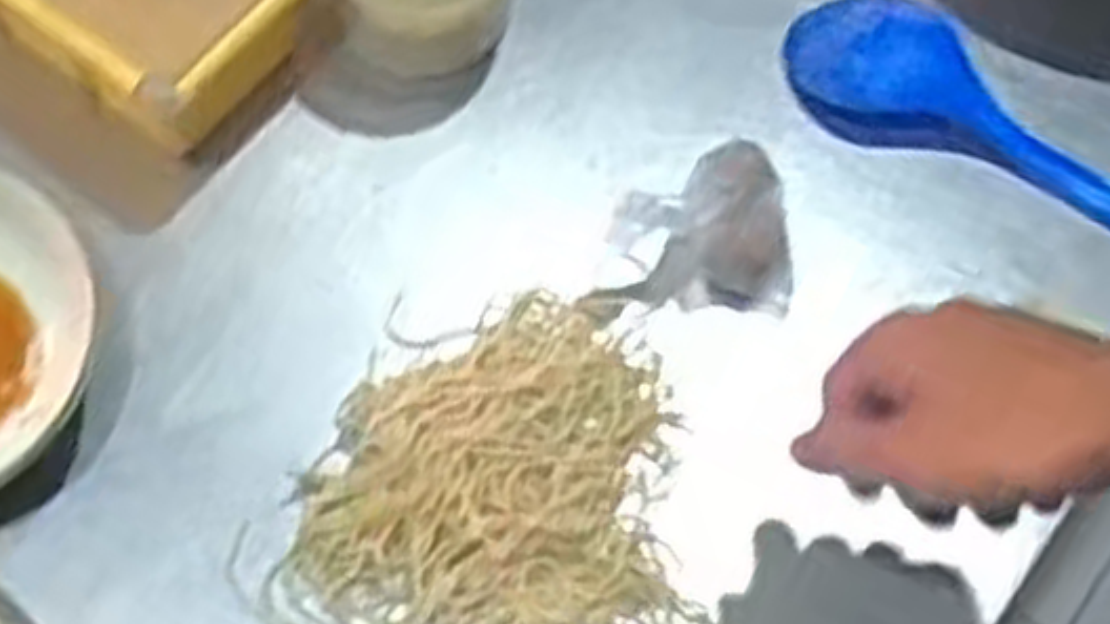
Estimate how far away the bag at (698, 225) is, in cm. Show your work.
Edges: (581, 298), (789, 296)
Physical size ≈ 9.5 cm
Size in the image = √((789 - 581)² + (298 - 296)²) = 208 px
Focal length ≈ 1590 px
Depth = focal length · physical size / size in the image = 1590 · 9.5 / 208 = 72.6 cm
